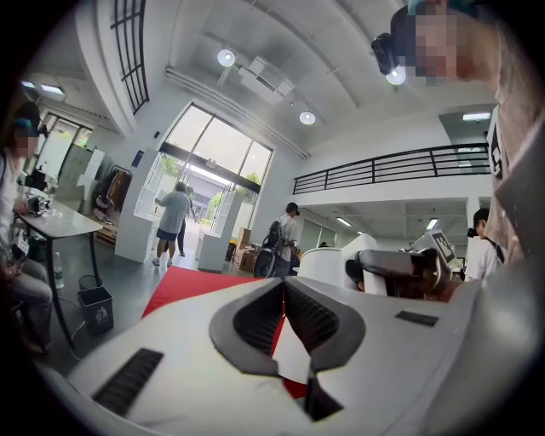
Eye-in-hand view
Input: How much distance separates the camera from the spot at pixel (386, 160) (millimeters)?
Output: 2788 mm.
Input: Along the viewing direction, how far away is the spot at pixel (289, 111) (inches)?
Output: 169 in.
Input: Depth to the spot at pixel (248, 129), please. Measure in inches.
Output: 167 in.
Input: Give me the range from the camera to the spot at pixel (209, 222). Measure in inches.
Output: 161 in.
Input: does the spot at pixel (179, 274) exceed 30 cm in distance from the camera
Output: Yes.
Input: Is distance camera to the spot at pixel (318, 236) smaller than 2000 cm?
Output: Yes.
